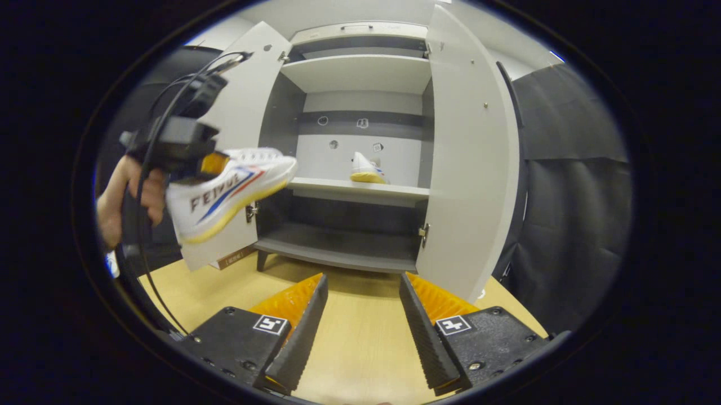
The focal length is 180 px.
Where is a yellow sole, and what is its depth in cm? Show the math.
Position in the image: (366, 178)
Opposite edges: (351, 175), (382, 178)
Apparent size = √((382 − 351)² + (178 − 175)²) = 31 px
Actual size ≈ 6.9 cm
Depth = focal length × actual size / apparent size = 180 × 6.9 / 31 = 40.1 cm
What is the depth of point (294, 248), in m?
0.45
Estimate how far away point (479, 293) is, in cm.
14.6
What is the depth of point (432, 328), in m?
0.07
